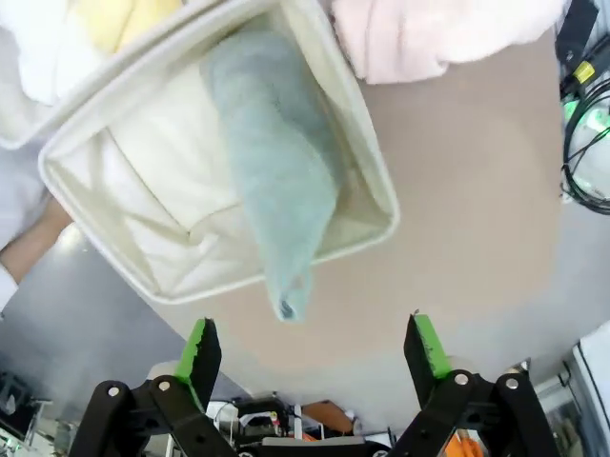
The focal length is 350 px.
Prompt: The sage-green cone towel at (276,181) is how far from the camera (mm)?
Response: 253 mm.

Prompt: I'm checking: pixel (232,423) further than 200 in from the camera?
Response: No.

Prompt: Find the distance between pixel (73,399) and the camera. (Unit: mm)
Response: 2912 mm.

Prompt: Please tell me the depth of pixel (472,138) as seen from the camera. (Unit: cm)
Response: 38.0 cm.

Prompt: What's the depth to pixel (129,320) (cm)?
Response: 200.6 cm.

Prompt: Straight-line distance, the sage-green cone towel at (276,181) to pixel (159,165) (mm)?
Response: 201 mm.

